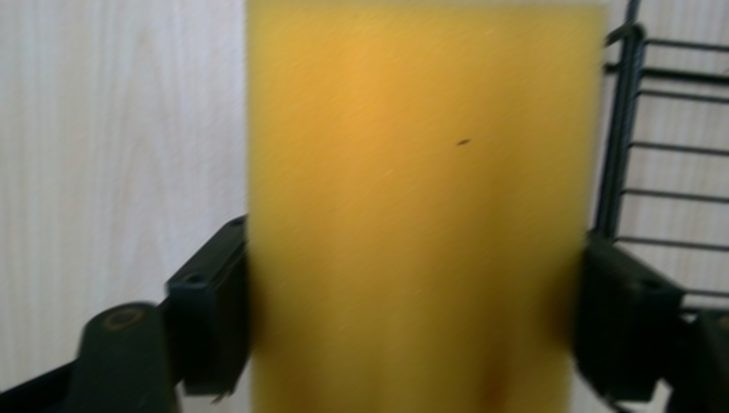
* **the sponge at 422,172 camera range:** 6.5 cm
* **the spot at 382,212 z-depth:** 6.7 cm
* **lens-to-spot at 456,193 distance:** 6.6 cm
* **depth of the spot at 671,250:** 17.5 cm
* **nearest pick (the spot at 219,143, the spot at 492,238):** the spot at 492,238
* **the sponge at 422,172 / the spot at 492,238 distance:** 1.8 cm
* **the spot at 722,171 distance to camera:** 17.2 cm
